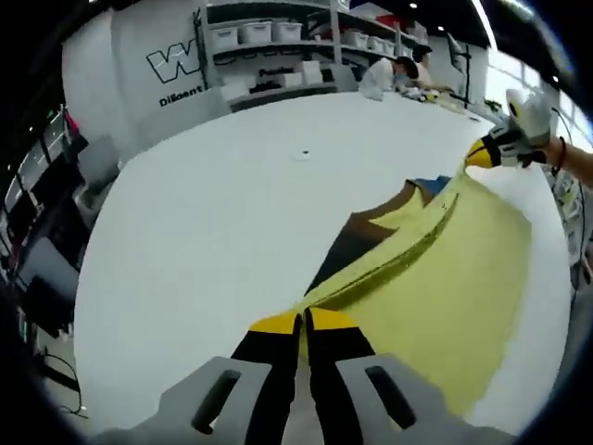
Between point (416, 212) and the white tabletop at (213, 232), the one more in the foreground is point (416, 212).
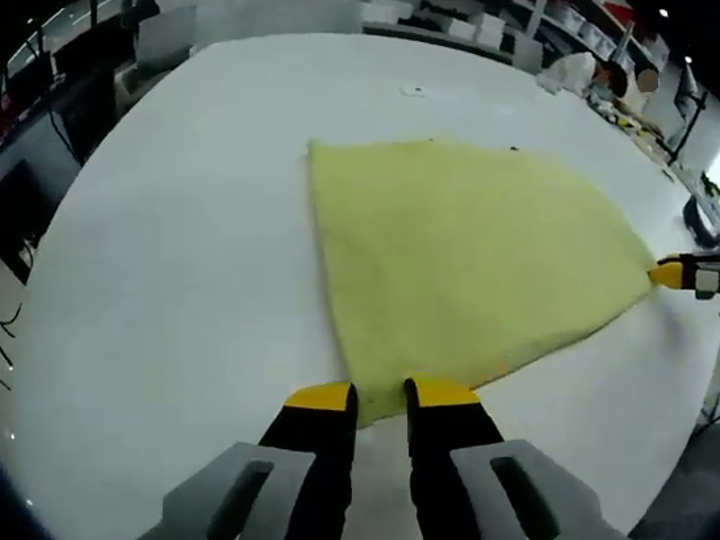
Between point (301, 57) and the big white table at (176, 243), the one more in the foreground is the big white table at (176, 243).
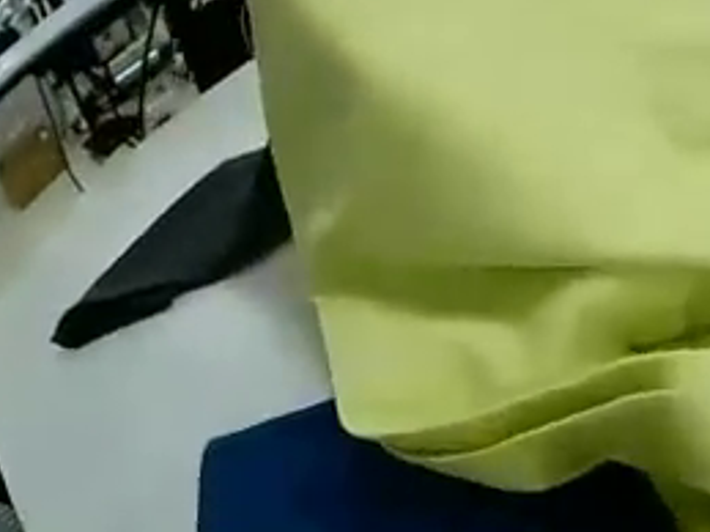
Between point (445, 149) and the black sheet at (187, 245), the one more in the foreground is point (445, 149).
